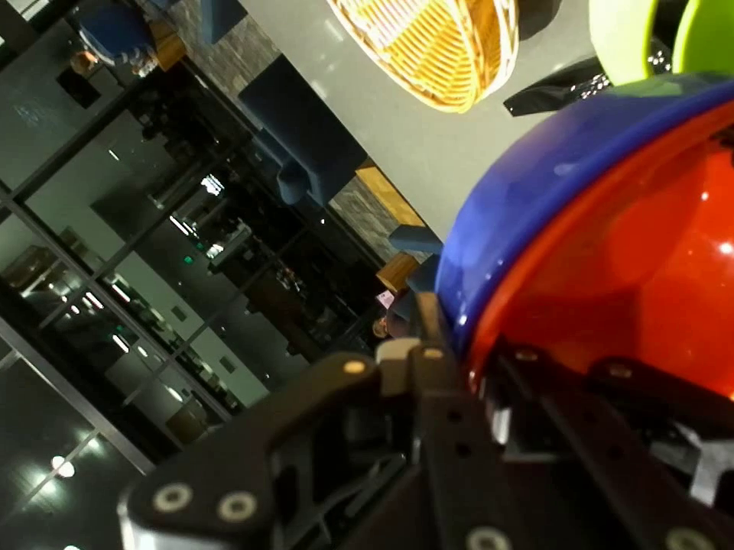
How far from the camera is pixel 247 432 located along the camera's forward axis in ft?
0.321

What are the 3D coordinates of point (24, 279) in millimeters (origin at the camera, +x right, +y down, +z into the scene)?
(-3196, 46, 5130)

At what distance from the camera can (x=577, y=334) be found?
0.215m

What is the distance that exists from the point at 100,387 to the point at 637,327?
590.1 cm

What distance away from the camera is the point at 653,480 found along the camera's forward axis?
83 millimetres

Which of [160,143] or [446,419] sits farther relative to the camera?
[160,143]

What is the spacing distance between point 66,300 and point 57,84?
6.523 feet

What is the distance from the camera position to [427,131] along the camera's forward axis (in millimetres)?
646

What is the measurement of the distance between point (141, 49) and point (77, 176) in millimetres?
1492

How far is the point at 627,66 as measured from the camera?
8.57 inches

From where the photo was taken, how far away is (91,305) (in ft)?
17.592

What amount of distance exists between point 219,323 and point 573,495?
19.805 feet

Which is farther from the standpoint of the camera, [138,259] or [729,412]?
[138,259]

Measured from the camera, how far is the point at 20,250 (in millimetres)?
5087

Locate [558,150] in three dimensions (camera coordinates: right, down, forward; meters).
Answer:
(0.044, -0.029, 0.130)

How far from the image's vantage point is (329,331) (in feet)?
20.658
